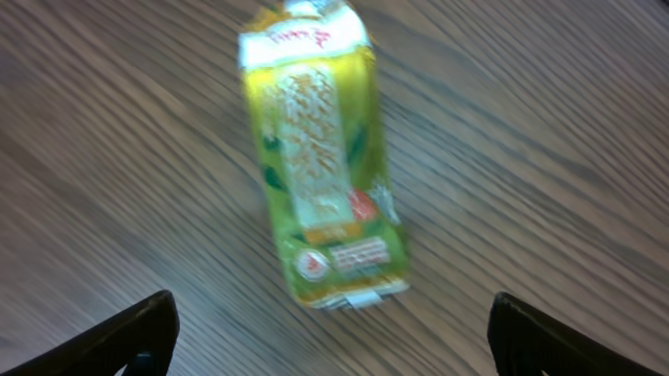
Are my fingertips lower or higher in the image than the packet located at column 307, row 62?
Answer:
lower
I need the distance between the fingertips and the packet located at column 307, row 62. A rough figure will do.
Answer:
10 centimeters
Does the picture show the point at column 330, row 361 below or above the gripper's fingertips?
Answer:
below
